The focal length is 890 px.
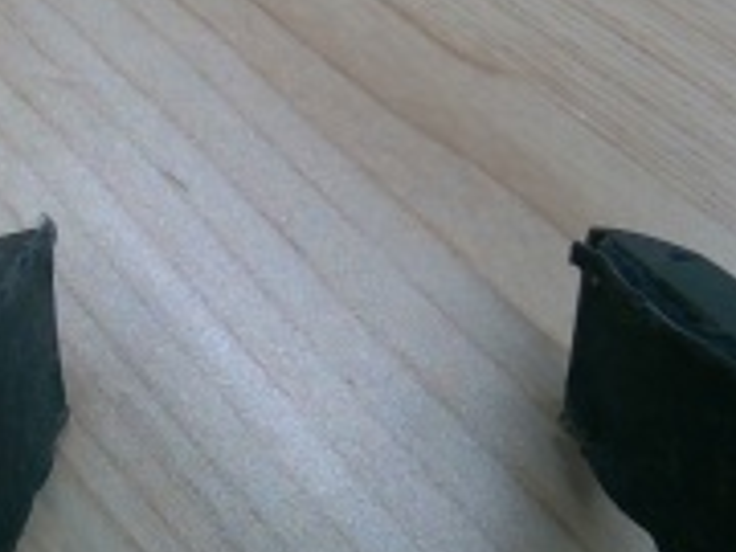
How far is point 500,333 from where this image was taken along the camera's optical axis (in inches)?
4.55

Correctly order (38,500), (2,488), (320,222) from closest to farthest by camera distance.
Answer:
(2,488), (38,500), (320,222)

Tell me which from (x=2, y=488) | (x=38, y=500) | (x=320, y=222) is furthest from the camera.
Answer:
(x=320, y=222)

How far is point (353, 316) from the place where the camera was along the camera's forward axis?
114mm

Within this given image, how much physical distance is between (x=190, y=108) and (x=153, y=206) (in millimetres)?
18

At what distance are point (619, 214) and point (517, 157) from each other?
1.6 centimetres

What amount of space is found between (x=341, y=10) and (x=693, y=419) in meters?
0.09

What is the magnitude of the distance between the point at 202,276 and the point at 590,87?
65 millimetres

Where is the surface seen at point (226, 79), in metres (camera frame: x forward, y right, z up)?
(0.130, -0.021, 0.029)

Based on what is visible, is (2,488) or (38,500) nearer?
(2,488)

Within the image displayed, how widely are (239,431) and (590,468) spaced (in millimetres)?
41

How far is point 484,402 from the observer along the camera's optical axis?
0.11 metres

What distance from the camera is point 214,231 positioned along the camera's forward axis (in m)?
0.12

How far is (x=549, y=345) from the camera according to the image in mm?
116

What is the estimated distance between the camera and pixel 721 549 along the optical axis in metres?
0.07

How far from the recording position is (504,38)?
13.9 cm

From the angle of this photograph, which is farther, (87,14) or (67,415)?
(87,14)

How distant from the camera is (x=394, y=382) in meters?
0.11

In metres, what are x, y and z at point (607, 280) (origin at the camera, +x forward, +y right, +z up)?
(0.088, 0.022, 0.000)

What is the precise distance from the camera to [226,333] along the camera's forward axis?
111 mm

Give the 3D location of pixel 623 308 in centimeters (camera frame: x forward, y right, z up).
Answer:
(8.5, 2.3, -0.3)

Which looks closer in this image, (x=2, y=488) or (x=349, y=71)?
(x=2, y=488)
